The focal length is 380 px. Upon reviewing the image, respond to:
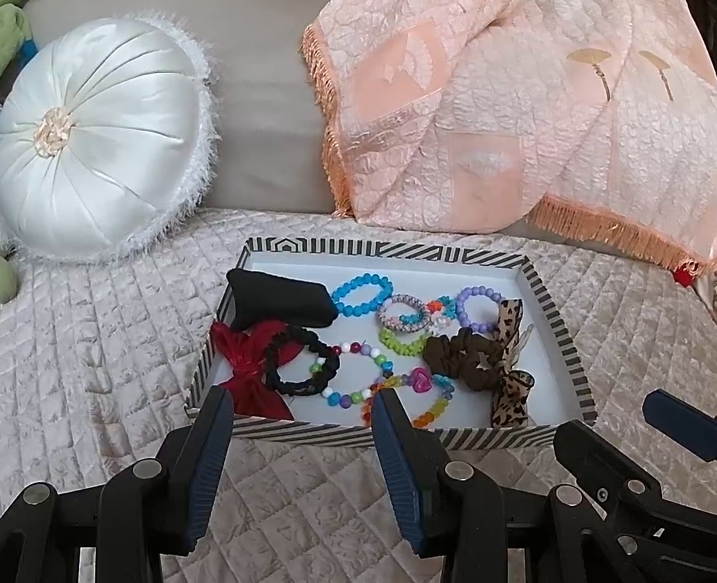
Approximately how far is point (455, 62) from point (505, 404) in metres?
0.416

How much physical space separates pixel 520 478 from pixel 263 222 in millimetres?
462

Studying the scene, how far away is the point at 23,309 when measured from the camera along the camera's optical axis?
1.154ft

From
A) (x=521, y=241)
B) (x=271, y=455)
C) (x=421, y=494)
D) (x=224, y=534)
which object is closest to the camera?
(x=421, y=494)

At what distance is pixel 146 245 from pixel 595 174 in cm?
62.2

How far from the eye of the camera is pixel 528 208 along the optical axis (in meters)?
0.491

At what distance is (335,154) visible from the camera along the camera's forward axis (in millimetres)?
473

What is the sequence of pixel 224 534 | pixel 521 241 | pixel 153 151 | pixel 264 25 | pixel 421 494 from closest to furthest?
pixel 421 494
pixel 224 534
pixel 153 151
pixel 264 25
pixel 521 241

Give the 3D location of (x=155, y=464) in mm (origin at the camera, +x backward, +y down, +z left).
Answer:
(-70, 38, 44)

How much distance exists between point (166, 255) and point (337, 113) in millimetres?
286

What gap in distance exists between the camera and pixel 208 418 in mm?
92

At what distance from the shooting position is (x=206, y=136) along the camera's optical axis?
435mm

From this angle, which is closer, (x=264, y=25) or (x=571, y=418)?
(x=571, y=418)

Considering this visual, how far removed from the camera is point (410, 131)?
46.1 cm

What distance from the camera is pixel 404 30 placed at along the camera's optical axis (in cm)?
41.2

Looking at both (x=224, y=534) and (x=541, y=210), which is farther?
(x=541, y=210)

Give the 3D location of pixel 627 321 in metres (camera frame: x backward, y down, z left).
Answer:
(-0.412, 0.033, -0.357)

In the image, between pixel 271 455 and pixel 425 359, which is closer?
pixel 271 455

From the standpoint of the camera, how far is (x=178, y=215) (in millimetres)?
438

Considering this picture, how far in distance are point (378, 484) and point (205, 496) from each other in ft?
0.675

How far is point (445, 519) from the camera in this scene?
0.068 metres

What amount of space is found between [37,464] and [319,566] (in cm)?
24.5

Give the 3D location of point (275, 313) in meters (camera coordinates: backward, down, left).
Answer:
(-0.336, 0.020, 0.074)
